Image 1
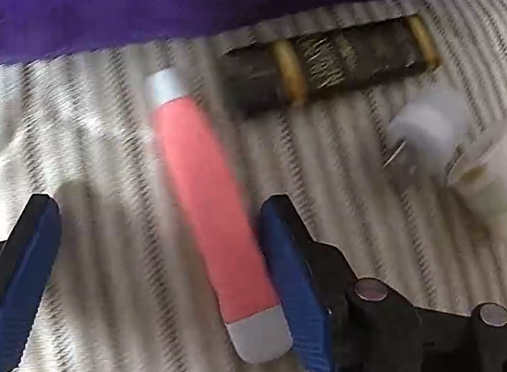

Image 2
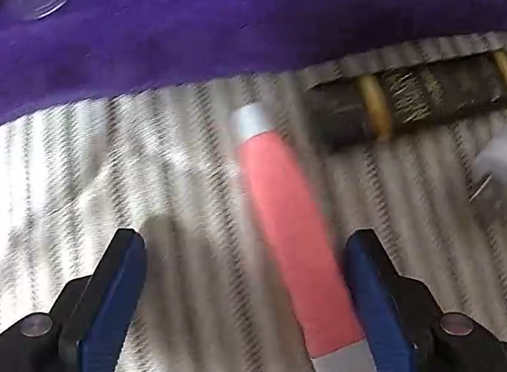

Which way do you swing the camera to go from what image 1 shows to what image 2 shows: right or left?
left
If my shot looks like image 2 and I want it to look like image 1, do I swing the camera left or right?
right
